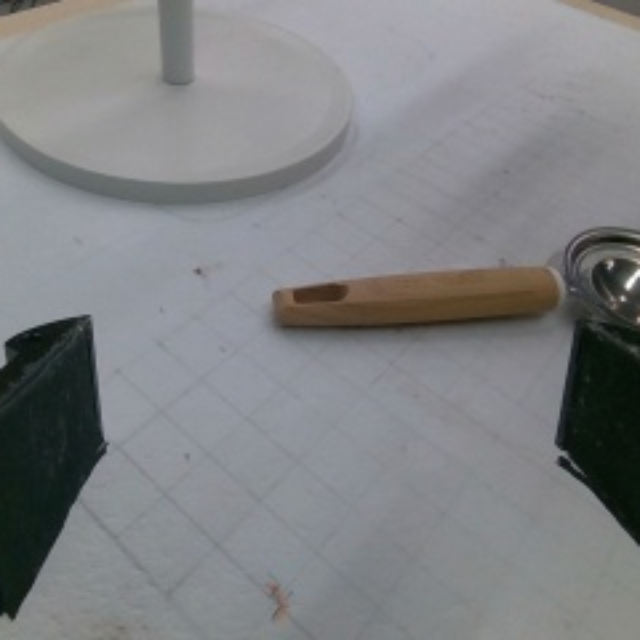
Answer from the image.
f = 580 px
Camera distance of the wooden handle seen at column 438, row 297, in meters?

Approximately 0.235 m.

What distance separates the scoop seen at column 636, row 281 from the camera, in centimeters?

Approximately 26.2 cm.

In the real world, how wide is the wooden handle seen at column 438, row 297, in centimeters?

Approximately 1.9 cm.

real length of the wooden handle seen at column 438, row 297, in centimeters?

Approximately 12.0 cm.

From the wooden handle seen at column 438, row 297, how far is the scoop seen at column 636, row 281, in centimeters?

Approximately 10.2 cm.

